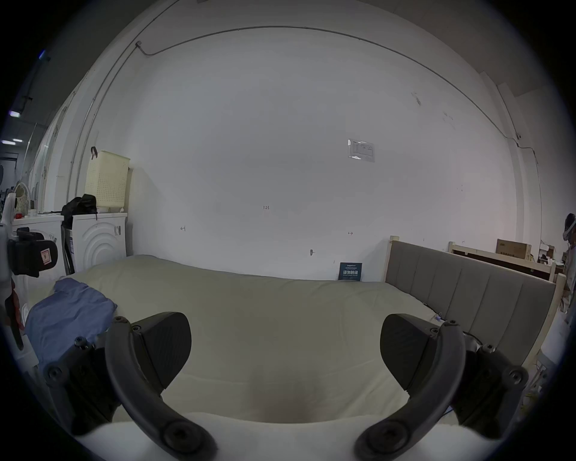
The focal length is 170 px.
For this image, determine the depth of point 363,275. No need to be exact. 119 centimeters
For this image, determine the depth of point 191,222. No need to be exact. 114 centimeters
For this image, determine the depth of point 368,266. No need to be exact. 119 centimeters
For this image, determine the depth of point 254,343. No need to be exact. 46 centimeters
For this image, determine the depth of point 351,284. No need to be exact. 104 centimeters
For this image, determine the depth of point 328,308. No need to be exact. 72 centimeters
